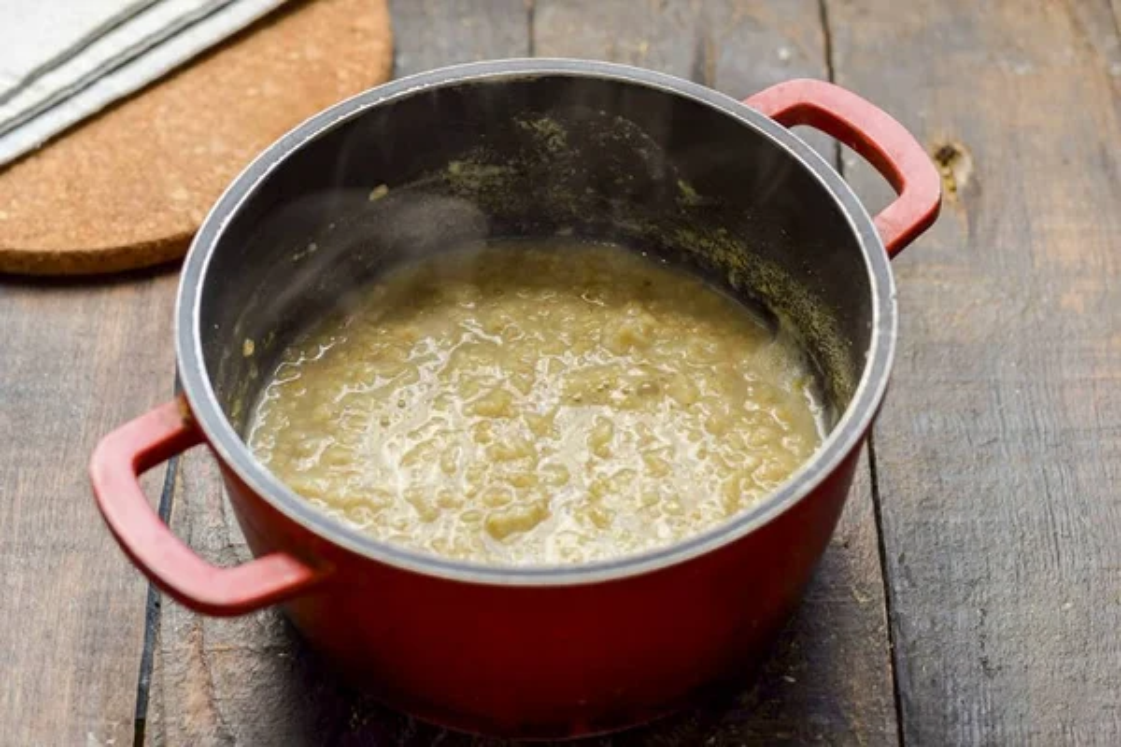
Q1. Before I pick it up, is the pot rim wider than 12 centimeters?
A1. Yep.

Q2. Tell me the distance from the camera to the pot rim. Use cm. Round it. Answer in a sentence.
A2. From the lens, the pot rim is about 67 centimeters away.

